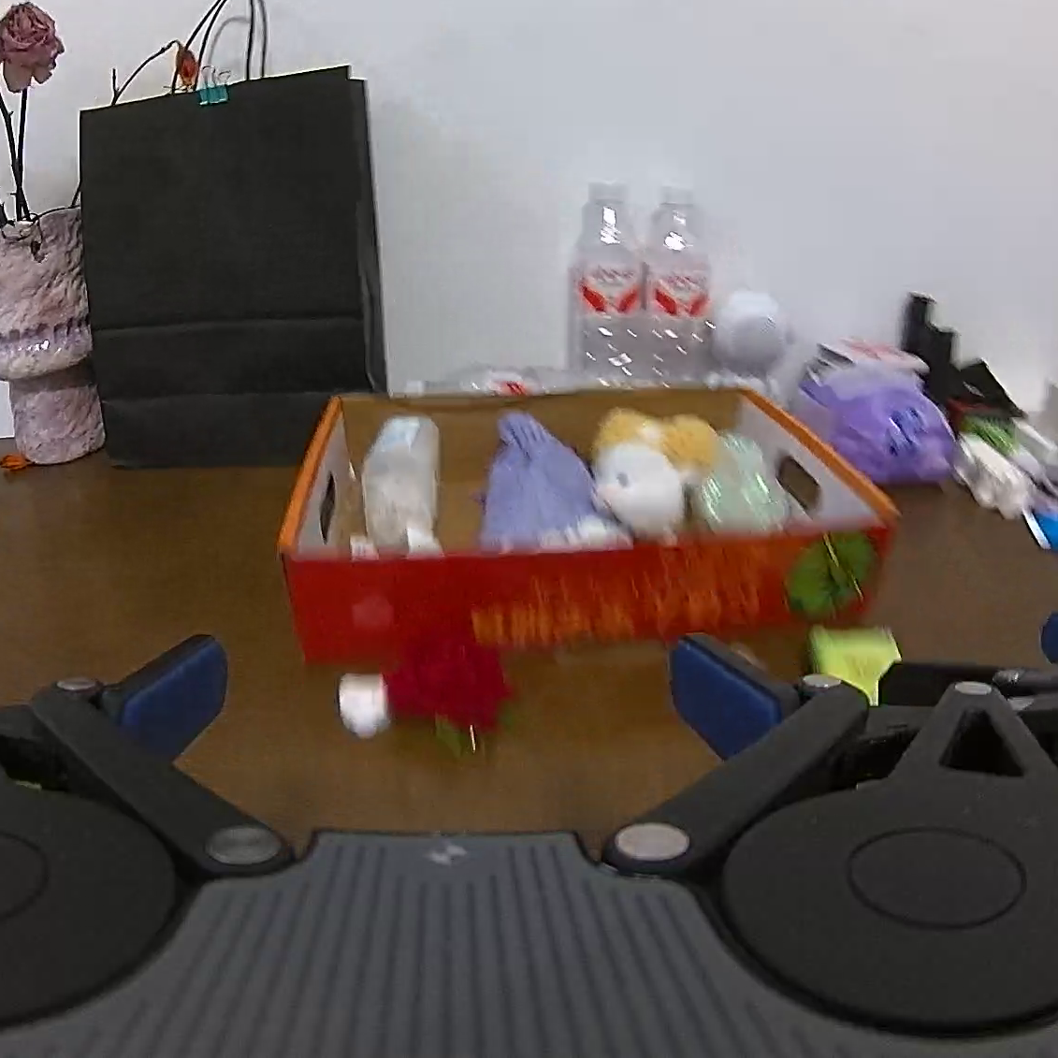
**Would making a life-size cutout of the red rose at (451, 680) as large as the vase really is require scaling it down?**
no

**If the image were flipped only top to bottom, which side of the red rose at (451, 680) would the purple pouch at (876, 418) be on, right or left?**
right

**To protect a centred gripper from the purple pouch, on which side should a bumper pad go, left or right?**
right

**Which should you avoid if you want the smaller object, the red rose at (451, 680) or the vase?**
the vase

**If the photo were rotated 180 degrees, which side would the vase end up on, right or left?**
right

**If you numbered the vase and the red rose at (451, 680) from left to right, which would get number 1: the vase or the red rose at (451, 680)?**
the vase

